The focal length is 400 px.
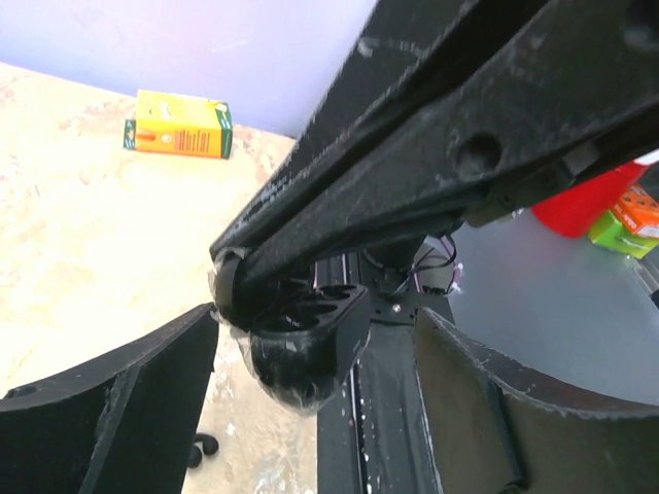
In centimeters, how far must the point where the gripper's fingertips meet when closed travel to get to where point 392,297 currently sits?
31.9

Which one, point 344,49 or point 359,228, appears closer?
point 359,228

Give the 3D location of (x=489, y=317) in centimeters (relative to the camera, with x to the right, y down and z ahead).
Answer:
(18.7, 8.2, 48.8)

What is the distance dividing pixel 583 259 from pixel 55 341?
2.336 feet

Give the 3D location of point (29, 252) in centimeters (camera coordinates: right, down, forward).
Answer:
(-28.2, 0.2, 36.4)

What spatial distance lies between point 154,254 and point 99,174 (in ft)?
0.453

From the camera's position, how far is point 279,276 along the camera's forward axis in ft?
0.363

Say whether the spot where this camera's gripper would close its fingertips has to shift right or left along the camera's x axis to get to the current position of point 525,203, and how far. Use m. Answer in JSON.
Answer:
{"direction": "right", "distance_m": 0.062}

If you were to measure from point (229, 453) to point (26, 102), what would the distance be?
505mm

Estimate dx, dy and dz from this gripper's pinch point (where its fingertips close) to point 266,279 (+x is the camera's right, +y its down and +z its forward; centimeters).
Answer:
(-1.1, -1.6, -3.8)

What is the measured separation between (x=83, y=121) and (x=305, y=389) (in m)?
0.555

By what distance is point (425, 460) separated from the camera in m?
0.344

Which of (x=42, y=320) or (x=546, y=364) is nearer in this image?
(x=42, y=320)

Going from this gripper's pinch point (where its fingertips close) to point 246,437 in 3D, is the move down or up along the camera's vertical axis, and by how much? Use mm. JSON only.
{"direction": "down", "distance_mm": 124}

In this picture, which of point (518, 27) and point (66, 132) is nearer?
point (518, 27)

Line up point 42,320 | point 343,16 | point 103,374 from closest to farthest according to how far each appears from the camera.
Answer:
point 103,374
point 42,320
point 343,16

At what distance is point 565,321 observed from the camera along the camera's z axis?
527 millimetres

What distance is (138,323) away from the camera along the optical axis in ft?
1.155

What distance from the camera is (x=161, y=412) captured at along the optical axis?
0.321ft

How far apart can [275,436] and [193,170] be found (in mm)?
346

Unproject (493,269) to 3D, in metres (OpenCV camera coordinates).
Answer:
(0.220, 0.026, 0.558)

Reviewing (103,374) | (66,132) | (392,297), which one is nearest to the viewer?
(103,374)

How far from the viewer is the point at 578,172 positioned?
97 millimetres

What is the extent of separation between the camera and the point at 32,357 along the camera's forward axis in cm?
30.6

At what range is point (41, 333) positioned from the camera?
12.60 inches

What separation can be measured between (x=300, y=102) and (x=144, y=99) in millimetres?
240

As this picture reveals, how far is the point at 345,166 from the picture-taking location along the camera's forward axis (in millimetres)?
95
